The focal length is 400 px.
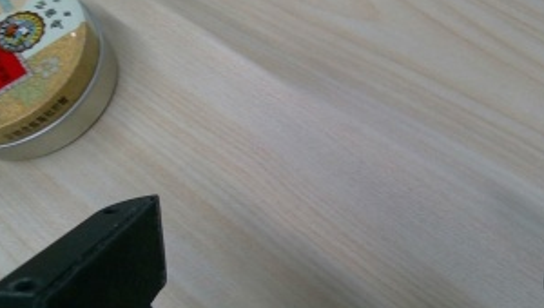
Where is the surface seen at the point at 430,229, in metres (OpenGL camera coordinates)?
(0.055, -0.026, -0.131)

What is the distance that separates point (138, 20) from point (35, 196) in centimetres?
8.4

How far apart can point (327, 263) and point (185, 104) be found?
8.3 centimetres

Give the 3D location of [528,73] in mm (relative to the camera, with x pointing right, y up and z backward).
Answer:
(102, 33, -149)

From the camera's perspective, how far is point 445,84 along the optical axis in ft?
0.497

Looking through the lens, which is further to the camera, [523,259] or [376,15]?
[376,15]

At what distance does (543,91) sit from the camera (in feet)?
0.476

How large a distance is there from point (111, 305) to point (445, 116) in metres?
0.128

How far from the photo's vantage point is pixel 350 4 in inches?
6.77

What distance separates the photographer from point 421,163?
140 millimetres

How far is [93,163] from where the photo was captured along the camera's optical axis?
157mm

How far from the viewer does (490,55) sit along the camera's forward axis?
0.506ft

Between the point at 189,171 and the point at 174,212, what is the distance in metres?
0.016

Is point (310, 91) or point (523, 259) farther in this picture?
point (310, 91)

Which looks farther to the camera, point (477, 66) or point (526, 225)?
point (477, 66)

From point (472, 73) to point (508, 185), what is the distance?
0.048 metres

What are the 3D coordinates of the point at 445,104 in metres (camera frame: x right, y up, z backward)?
(0.067, 0.020, -0.148)

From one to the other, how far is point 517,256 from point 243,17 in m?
0.143

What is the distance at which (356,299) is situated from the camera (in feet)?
0.411

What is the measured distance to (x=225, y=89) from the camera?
0.534 feet

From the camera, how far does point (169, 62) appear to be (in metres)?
0.171
